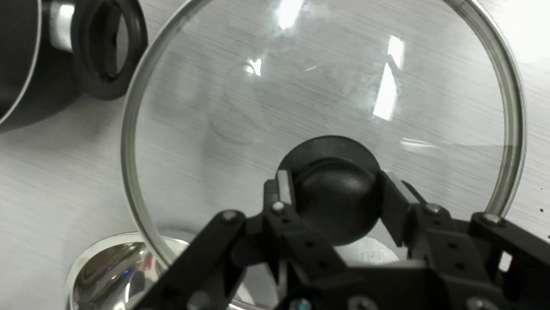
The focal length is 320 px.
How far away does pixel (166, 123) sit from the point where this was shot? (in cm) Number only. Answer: 32.1
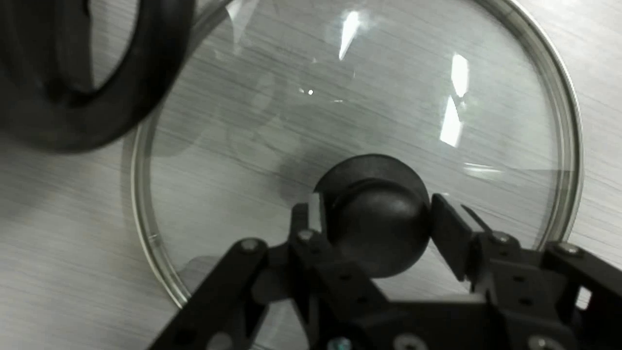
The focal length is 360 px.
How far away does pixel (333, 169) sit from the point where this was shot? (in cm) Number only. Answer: 16.4
